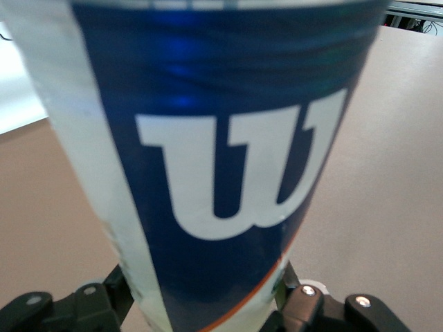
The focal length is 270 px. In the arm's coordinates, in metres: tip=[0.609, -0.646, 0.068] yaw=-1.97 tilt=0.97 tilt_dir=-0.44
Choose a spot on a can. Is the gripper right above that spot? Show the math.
Can: at (215, 167)
Going straight down, the gripper lands at: (207, 314)
Error right in the picture ≈ 0.004 m
Error up in the picture ≈ -0.041 m (measured in the arm's xy plane; from this camera angle, the point appears above the landing spot)
Picture right, in the arm's axes = (cos(yaw), sin(yaw)) = (cos(-1.97), sin(-1.97)) = (-0.389, -0.921)
Picture up, in the arm's axes = (-sin(yaw), cos(yaw)) = (0.921, -0.389)
Move = error right × picture right + error up × picture up = 0.004 × (-0.389, -0.921) + (-0.041) × (0.921, -0.389) = (-0.039, 0.012) m
Goal = tip + move = (0.609, -0.646) + (-0.039, 0.012) = (0.570, -0.634) m
Distance to move = √((-0.039)² + 0.012²) = 0.041 m
Lined up (within 0.02 m)? 0.041 ≥ 0.02, so no
